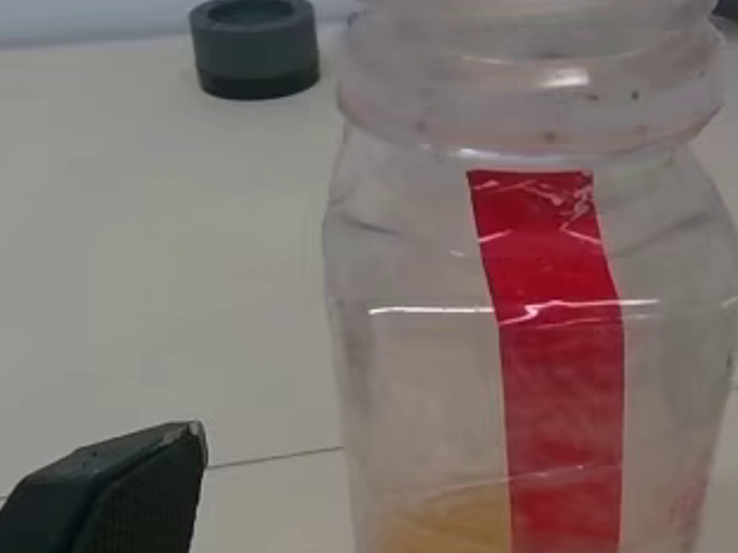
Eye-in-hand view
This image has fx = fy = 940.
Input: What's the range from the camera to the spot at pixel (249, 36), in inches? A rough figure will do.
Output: 18 in.
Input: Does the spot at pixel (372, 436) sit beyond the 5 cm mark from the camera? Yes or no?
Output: Yes.
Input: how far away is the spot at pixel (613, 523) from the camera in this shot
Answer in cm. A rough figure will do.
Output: 10 cm.
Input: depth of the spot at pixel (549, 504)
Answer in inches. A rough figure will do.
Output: 4 in.
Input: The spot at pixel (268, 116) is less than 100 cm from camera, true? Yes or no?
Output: Yes.
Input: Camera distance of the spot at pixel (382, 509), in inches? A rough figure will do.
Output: 4 in.
